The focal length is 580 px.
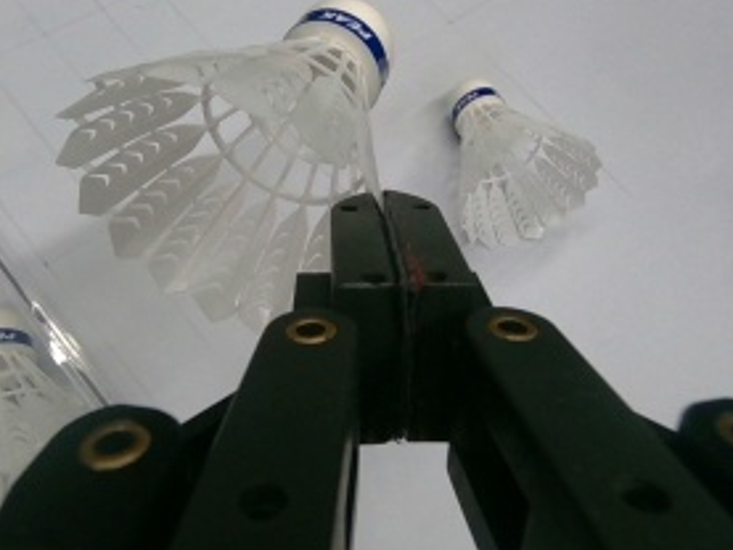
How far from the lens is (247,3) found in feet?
0.96

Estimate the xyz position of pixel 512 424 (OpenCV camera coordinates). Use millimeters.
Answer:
(17, 17, 66)

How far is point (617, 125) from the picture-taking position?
31.4cm

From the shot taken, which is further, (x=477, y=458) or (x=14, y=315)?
(x=14, y=315)

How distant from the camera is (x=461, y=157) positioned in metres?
0.27

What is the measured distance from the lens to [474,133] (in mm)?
259

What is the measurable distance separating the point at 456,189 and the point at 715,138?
16.3 centimetres

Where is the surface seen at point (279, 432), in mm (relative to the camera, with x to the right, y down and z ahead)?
(-9, 17, 61)

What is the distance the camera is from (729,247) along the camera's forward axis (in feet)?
0.98

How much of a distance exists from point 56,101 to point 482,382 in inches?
9.90

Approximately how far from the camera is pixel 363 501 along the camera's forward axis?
21.5cm

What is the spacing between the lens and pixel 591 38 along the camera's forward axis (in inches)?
13.20

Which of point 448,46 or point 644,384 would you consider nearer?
point 644,384

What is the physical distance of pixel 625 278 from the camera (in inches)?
10.93

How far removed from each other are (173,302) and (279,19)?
0.16 meters

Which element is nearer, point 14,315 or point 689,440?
point 689,440

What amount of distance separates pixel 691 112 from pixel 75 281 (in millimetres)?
331
